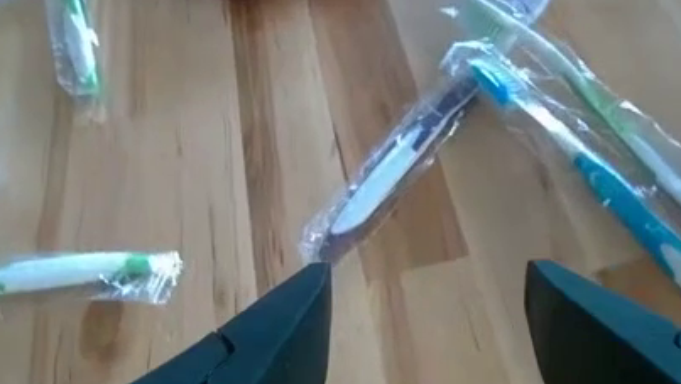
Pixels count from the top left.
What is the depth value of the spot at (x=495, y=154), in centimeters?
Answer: Approx. 23.7 cm.
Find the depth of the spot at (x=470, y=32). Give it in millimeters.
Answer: Approx. 269 mm.
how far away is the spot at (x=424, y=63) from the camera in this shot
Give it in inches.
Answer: Approx. 10.6 in.
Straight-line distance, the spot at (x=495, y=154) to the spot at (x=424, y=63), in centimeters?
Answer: Approx. 6.4 cm.
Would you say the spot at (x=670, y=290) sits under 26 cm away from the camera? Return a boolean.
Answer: True
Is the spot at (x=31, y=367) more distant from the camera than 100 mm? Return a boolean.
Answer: True
